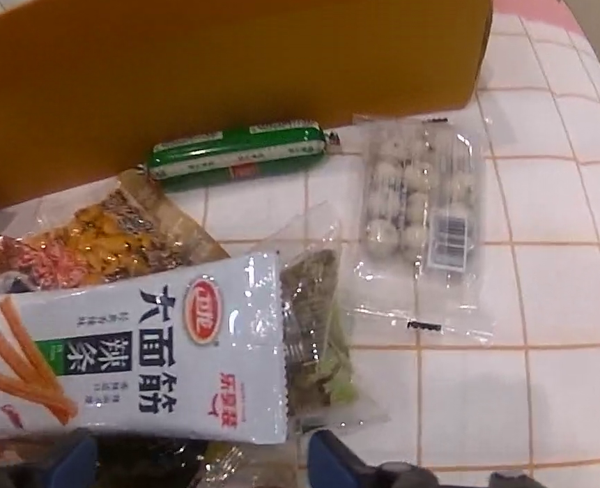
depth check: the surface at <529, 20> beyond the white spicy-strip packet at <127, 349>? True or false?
True.
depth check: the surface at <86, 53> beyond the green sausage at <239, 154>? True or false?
False.
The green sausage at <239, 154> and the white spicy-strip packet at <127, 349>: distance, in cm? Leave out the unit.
11
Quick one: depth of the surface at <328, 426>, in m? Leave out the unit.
0.20
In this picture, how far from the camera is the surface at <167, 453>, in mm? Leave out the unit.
161
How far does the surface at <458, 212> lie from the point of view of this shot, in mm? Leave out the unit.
218
